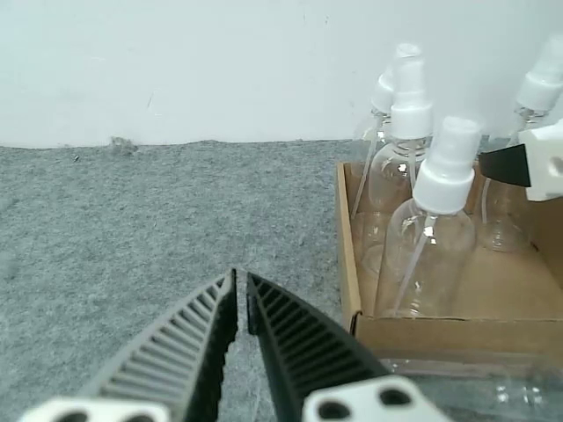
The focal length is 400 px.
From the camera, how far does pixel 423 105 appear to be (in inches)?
9.59

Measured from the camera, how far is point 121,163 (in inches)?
20.39

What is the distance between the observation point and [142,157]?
524mm

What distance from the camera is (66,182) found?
0.490 metres

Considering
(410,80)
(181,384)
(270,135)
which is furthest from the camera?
(270,135)

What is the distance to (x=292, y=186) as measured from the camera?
0.454 metres

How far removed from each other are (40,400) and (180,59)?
404 mm

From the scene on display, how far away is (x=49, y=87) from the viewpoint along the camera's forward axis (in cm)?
53.6

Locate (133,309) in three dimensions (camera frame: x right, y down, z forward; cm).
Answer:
(-11.7, 7.6, 31.9)

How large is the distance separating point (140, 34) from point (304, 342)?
500 mm

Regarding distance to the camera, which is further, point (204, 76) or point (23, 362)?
point (204, 76)

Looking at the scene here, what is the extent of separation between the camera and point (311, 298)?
33.5cm

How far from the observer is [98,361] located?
0.284 meters

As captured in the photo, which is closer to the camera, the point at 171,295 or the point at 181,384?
the point at 181,384

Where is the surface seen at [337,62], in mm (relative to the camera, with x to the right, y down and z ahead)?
(72, -191, 501)

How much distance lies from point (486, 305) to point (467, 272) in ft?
0.114

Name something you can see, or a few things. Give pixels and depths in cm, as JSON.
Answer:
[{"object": "box", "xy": [347, 238], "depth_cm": 27.7}]

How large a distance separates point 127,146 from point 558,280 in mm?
530
